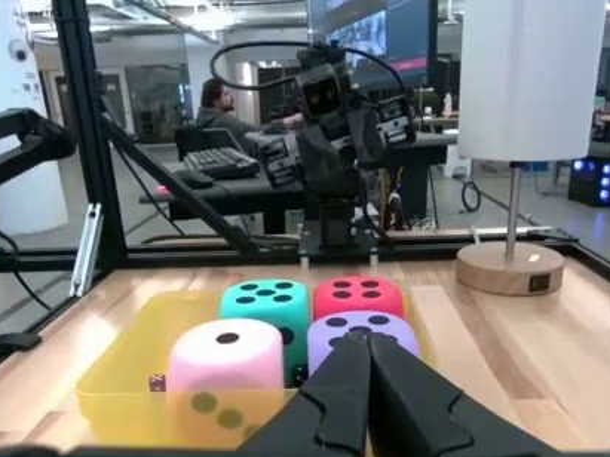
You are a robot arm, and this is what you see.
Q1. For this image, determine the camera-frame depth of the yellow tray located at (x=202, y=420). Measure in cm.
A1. About 32.7 centimeters from the camera.

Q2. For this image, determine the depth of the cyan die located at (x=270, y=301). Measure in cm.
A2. About 41.6 centimeters from the camera.

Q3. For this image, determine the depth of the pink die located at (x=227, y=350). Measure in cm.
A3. About 33.8 centimeters from the camera.

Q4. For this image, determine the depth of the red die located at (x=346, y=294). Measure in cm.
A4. About 43.1 centimeters from the camera.

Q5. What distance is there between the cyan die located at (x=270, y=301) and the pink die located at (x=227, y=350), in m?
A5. Close to 0.086 meters.

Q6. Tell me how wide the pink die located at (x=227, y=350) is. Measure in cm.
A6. Looks like 7.7 centimeters.

